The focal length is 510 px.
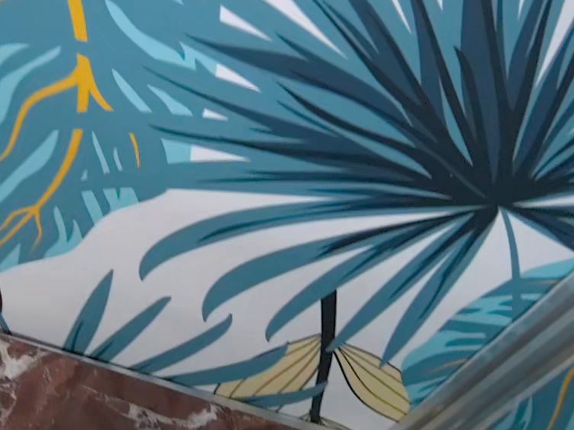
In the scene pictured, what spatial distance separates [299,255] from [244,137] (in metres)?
0.110

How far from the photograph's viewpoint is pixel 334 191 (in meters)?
0.393

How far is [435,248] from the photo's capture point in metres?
0.431

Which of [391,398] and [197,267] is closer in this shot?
[197,267]

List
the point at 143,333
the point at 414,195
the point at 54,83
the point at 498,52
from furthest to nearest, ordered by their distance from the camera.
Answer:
the point at 143,333
the point at 414,195
the point at 498,52
the point at 54,83

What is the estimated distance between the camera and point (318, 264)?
430 millimetres

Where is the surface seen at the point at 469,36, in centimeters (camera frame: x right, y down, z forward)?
(10.3, -9.7, 34.0)

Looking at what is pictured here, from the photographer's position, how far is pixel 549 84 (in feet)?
1.193

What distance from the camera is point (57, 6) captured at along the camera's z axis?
0.971 feet

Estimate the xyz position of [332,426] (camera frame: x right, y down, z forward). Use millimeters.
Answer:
(45, 216, 562)

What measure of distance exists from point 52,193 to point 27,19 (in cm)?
11.9

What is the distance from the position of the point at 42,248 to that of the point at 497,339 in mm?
400

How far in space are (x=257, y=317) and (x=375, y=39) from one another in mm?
235

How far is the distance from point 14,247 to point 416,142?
0.315m

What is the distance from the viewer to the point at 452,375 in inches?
20.47

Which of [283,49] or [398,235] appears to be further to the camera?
[398,235]

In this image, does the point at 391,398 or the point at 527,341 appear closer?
the point at 527,341

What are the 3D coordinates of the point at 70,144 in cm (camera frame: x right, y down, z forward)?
(-15.5, -4.7, 34.5)

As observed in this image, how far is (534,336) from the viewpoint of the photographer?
468 millimetres

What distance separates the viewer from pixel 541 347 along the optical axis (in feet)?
1.530

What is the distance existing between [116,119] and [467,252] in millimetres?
285

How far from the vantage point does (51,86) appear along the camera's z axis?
321 millimetres

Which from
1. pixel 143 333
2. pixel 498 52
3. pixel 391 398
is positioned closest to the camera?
pixel 498 52
